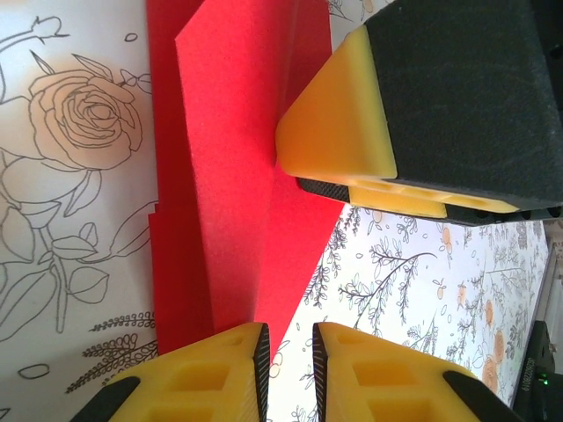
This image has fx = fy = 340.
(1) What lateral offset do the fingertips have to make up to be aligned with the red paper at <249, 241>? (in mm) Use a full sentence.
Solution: The side-to-side move that centers the gripper on the red paper at <249, 241> is 12 mm to the left.
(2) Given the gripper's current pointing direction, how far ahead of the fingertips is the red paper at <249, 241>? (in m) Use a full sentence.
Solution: Measured along the approach axis, the fingertips are short of the red paper at <249, 241> by 0.02 m.
